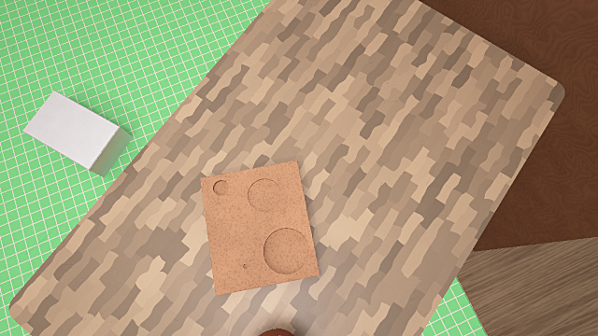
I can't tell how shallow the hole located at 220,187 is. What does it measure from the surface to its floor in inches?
Approx. 0.2 in
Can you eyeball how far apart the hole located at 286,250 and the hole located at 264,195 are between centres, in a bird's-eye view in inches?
Approx. 2.4 in
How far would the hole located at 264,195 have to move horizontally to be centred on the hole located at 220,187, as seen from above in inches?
Approx. 1.8 in
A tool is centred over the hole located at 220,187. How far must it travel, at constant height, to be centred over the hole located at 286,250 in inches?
Approx. 3.7 in
